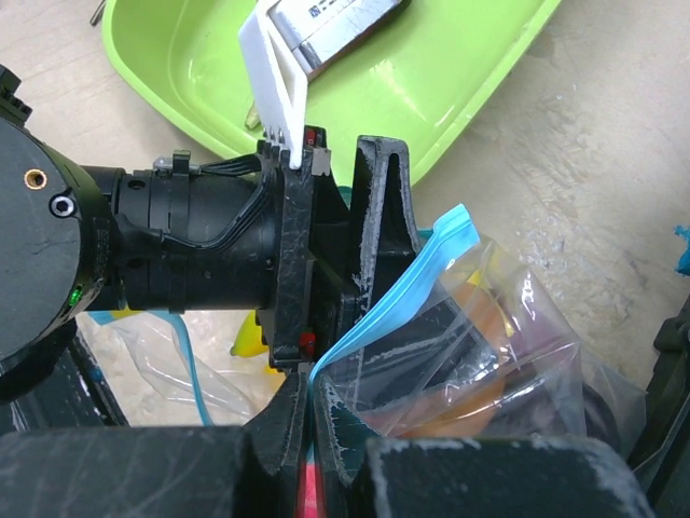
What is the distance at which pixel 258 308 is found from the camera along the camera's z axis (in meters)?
0.19

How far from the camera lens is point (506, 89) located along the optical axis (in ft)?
1.21

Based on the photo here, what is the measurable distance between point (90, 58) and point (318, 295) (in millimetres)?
395

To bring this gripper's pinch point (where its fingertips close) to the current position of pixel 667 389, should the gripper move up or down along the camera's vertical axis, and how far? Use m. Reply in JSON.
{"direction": "down", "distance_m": 0.026}

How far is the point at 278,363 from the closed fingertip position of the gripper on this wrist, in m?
0.03

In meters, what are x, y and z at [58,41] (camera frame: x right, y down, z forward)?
(-0.277, -0.210, 0.434)

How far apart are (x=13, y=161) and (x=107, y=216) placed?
0.04 metres

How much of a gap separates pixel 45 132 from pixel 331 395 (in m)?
0.44

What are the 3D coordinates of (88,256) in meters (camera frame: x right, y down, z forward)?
(-0.058, -0.001, 0.103)

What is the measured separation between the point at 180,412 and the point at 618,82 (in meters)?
0.41

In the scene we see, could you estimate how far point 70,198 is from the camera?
0.316 feet

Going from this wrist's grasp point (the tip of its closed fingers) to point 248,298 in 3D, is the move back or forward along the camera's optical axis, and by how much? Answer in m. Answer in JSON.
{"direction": "forward", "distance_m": 0.037}

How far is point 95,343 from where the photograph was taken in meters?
0.38

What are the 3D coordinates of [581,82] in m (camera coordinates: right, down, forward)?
(0.177, -0.132, 0.361)

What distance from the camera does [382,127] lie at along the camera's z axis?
0.37 metres

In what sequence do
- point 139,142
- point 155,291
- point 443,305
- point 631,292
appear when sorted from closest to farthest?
point 155,291, point 443,305, point 631,292, point 139,142

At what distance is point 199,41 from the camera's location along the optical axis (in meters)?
0.40

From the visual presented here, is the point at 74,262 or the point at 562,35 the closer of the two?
the point at 74,262

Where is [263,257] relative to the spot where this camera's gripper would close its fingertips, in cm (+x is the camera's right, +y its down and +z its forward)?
(-2.0, -3.8, 2.9)

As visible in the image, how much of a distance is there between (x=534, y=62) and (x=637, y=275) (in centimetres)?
17.6

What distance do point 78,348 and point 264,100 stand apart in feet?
1.04

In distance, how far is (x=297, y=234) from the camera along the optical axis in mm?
165

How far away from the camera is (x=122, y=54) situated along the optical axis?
331 millimetres

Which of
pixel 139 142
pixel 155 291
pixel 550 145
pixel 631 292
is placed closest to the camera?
pixel 155 291

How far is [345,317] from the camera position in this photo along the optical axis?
16.2 centimetres

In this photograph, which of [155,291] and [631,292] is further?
[631,292]

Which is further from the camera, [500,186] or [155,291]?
[500,186]
